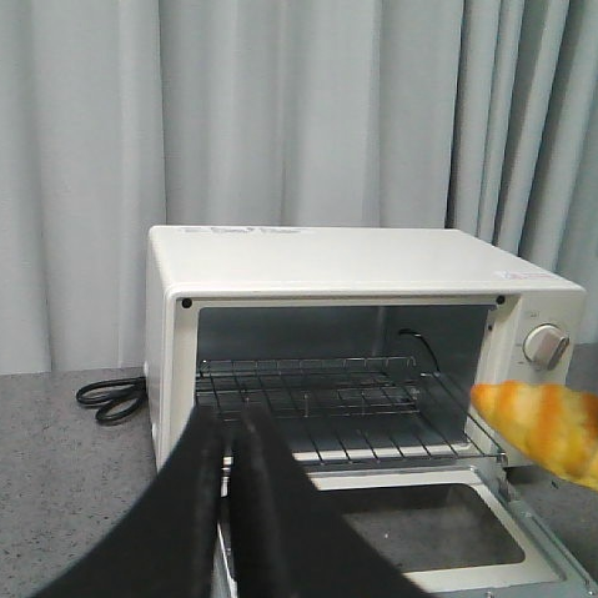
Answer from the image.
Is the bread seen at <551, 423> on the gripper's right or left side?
Going by the photo, right.
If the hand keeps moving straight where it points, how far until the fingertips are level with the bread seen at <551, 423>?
0.216 m.
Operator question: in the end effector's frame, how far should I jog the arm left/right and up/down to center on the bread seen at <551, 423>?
The gripper should go 0.194 m right and 0.142 m down.
